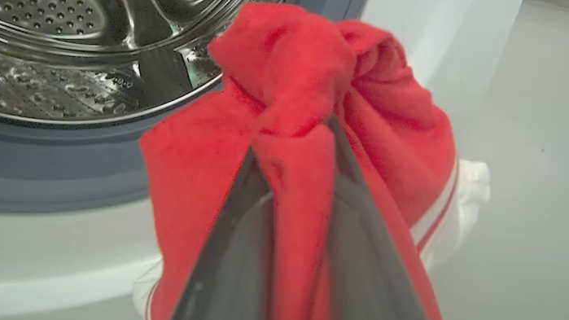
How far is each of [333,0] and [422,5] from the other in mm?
76

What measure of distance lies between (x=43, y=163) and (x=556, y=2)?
61.87 inches

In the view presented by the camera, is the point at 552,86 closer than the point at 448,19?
No

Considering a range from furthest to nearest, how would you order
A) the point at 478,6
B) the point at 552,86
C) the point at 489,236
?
the point at 552,86
the point at 489,236
the point at 478,6

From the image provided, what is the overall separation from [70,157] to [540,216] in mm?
697

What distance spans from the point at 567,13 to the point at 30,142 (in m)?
1.515

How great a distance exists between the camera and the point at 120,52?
63.2 centimetres

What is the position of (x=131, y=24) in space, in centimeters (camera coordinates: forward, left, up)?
(60.8, 23.6, 20.8)

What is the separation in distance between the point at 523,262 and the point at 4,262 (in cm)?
64.5

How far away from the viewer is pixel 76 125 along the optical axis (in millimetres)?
338

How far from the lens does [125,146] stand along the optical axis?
32.5 centimetres

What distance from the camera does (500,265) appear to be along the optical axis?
613mm

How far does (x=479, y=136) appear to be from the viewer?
80.6 centimetres

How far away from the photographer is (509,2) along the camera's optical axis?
11.45 inches

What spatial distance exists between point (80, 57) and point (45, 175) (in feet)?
1.302

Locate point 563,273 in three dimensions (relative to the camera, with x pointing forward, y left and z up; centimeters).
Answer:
(59.5, -41.5, -17.1)

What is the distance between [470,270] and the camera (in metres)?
0.609

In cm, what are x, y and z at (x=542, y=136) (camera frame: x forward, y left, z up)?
(80.4, -53.8, 4.6)

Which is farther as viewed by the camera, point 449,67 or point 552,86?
point 552,86

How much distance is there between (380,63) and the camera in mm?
117

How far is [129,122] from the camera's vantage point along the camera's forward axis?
0.355 metres

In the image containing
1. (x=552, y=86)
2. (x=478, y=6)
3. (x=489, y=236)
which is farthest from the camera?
(x=552, y=86)
